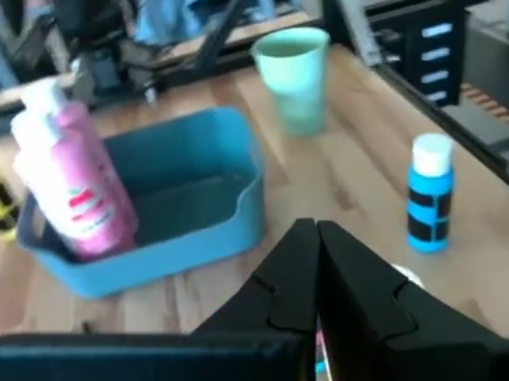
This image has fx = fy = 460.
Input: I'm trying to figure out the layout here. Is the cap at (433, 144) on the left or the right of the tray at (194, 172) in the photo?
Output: right
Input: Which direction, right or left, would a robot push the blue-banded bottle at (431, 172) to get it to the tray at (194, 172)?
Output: left
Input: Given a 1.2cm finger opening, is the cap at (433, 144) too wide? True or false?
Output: true
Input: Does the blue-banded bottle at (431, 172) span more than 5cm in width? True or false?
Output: false
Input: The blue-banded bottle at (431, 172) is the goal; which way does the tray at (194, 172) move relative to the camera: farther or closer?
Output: closer
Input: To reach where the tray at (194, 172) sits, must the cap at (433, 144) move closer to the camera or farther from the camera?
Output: farther
